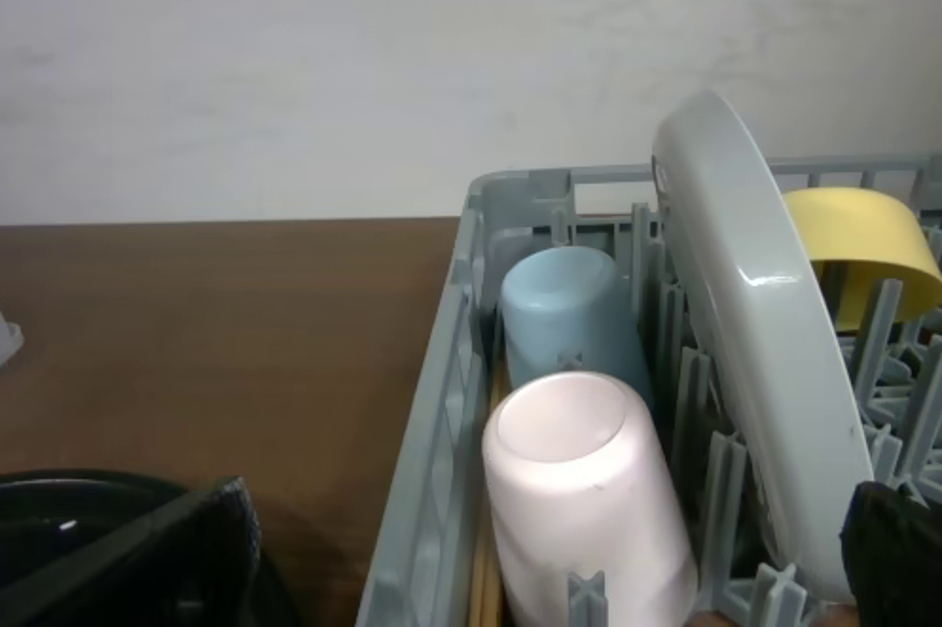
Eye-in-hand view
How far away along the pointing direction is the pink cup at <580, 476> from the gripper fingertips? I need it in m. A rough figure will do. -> 0.08 metres.
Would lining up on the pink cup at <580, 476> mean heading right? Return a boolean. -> true
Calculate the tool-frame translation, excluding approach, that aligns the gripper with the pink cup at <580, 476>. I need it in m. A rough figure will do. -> 0.01 metres to the right, then 0.07 metres down.
